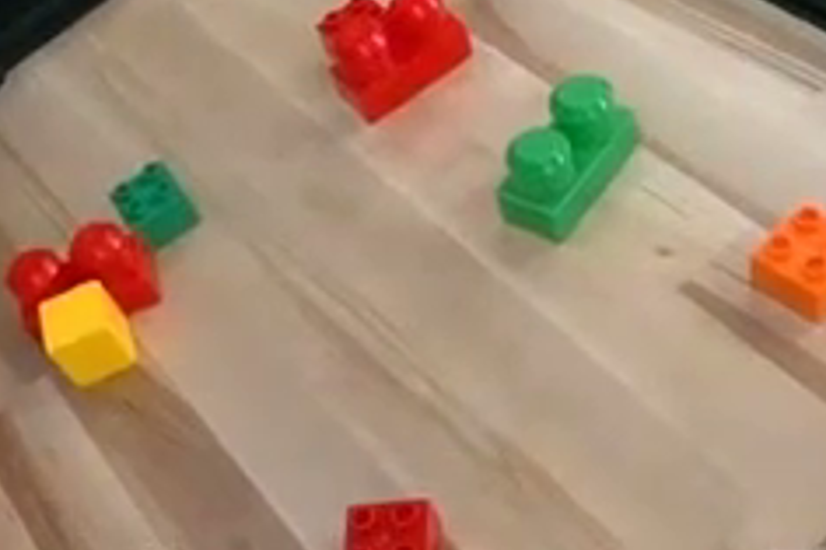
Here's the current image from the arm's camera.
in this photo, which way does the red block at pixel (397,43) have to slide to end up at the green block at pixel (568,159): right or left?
Right

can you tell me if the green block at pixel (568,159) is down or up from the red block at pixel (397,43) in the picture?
Down

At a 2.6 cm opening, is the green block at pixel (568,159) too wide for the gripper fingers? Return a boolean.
True

